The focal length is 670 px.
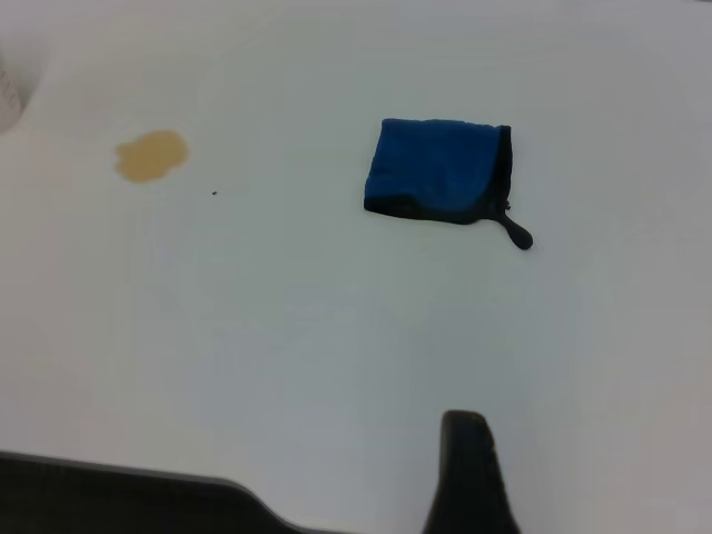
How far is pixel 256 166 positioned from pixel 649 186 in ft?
1.144

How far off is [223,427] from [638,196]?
0.400 m

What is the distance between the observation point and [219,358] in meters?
0.514

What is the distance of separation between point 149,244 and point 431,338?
0.812 feet

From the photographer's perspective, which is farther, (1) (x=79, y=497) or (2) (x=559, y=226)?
(2) (x=559, y=226)

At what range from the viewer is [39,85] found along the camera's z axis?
669mm

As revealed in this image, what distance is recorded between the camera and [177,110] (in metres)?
0.651

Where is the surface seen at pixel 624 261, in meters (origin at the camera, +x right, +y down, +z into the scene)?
(0.225, -0.009, 0.558)

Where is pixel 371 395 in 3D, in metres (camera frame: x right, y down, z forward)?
(0.016, 0.090, 0.498)

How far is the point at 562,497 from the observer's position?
1.507ft

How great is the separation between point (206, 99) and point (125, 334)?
0.256 metres

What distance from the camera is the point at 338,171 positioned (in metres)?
0.611

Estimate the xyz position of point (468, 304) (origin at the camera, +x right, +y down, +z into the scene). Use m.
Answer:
(0.095, 0.025, 0.538)

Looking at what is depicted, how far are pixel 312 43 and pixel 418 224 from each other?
0.248 meters

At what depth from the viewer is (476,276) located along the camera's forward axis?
55.2 cm

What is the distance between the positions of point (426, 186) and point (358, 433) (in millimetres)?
225

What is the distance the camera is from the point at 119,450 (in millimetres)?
478

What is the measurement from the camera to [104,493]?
46.0 centimetres

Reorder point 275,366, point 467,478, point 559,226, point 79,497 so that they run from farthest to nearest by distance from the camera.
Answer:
1. point 559,226
2. point 275,366
3. point 79,497
4. point 467,478

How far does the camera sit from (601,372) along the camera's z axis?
50.7cm

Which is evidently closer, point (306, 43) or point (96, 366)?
point (96, 366)

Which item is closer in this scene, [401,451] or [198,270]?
[401,451]

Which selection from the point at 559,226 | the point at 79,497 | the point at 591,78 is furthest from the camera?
the point at 591,78
